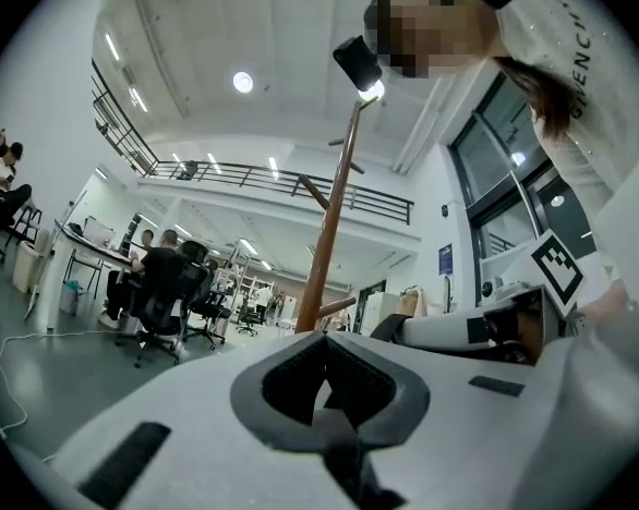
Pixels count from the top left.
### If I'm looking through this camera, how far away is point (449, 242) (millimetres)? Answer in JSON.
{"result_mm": 2138}

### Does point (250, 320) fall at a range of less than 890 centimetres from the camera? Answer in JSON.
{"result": true}

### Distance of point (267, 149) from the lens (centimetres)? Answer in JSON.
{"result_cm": 392.9}

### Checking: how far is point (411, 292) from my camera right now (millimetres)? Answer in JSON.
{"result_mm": 2168}

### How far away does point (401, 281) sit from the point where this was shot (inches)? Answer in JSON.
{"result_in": 131.7}

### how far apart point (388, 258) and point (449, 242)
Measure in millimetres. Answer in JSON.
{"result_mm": 1763}

